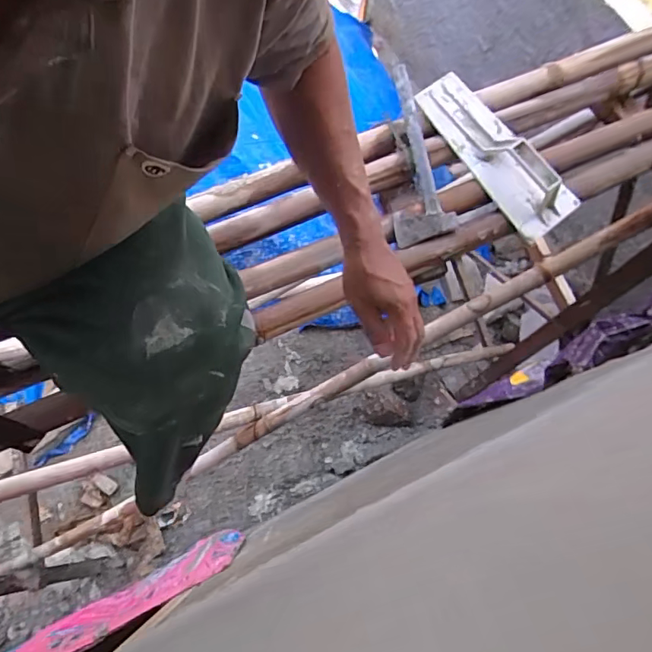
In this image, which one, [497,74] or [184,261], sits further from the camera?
[497,74]

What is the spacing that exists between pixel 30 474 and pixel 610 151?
125.7 cm

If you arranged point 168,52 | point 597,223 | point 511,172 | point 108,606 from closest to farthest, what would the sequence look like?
point 168,52, point 511,172, point 108,606, point 597,223

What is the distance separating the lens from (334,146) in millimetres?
482

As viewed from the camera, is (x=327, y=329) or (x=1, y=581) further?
(x=327, y=329)

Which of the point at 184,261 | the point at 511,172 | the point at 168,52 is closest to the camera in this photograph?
the point at 168,52

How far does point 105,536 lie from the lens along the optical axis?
2.158 meters

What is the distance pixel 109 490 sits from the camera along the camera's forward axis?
2148 mm

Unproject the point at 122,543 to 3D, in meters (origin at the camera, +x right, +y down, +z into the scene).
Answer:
(-0.853, 0.914, 2.124)

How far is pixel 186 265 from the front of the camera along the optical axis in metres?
0.347

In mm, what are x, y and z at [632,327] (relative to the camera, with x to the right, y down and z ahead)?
(737, 3, 1216)

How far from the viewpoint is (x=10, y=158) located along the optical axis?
0.242 m

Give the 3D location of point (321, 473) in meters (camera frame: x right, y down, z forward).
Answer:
(-0.018, 0.634, 2.180)

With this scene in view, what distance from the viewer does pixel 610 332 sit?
121.8cm

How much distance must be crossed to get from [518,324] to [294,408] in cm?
154.3

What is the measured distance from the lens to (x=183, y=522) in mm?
2086

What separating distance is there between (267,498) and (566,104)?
1811 mm

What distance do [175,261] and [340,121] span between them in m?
0.228

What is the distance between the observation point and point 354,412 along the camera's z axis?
2251mm

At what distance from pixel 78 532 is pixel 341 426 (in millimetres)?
1088

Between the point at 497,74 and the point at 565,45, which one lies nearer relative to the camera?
the point at 565,45

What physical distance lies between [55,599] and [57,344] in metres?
2.182

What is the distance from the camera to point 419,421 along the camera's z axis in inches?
92.63
